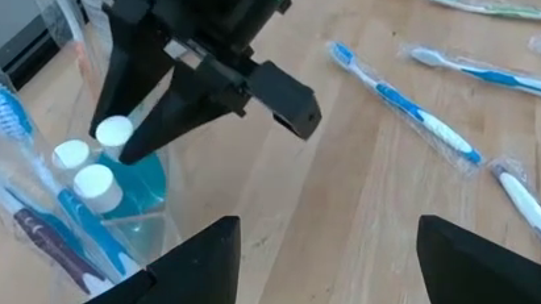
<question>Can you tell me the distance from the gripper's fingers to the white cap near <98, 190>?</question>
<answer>6.8 inches</answer>
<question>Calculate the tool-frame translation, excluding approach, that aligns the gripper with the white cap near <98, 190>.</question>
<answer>left 4.6 inches; down 1.7 inches</answer>
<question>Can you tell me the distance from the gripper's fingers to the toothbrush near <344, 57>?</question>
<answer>14.0 inches</answer>
